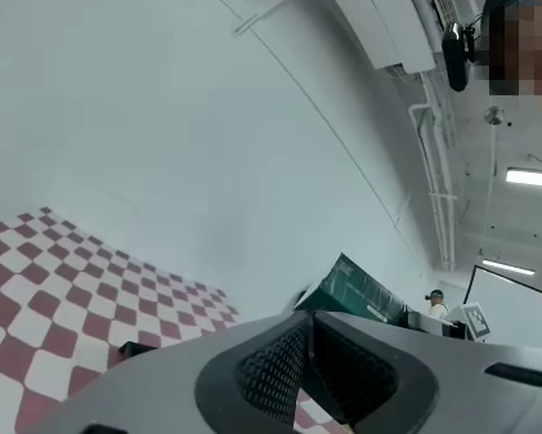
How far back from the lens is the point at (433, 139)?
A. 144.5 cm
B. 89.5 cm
A
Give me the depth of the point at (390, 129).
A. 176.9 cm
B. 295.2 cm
A
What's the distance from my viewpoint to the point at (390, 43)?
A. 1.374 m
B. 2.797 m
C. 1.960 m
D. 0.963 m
D
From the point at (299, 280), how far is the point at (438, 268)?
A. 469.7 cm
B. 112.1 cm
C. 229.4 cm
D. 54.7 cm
A
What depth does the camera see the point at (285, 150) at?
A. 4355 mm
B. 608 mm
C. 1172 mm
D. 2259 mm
C
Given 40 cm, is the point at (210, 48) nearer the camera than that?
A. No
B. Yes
A
